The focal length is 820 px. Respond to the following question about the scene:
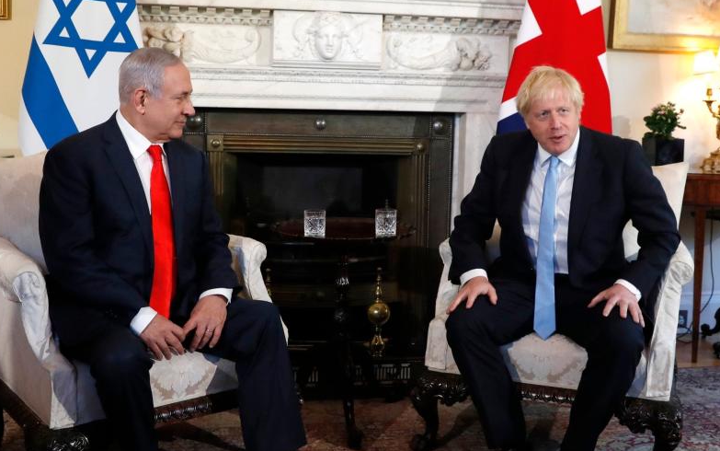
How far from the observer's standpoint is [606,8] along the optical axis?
4.22 meters

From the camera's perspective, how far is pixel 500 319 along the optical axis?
2.60 m

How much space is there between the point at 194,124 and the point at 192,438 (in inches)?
61.8

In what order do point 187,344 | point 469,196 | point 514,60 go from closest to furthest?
point 187,344, point 469,196, point 514,60

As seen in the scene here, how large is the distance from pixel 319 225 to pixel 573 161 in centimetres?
91

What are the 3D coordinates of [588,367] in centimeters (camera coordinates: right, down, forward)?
(67, 42, 242)

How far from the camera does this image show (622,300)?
8.08 ft

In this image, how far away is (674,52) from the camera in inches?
169

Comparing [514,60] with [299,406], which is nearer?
[299,406]

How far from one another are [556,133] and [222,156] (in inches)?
71.5

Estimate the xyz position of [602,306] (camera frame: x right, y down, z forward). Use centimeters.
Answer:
(75, 25, 255)

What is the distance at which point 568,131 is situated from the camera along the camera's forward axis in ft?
8.57

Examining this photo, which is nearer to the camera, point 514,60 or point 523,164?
point 523,164

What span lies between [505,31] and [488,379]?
6.50ft

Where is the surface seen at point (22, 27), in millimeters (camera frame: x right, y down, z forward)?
(-1564, -918, 3746)

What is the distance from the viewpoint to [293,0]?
142 inches

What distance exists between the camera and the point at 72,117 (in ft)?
10.8

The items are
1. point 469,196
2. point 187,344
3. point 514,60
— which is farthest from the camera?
point 514,60

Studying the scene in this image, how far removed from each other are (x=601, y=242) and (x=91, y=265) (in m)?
1.55

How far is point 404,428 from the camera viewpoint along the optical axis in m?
3.07

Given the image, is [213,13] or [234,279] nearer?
[234,279]

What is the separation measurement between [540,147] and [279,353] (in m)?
1.10

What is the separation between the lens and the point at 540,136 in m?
2.66
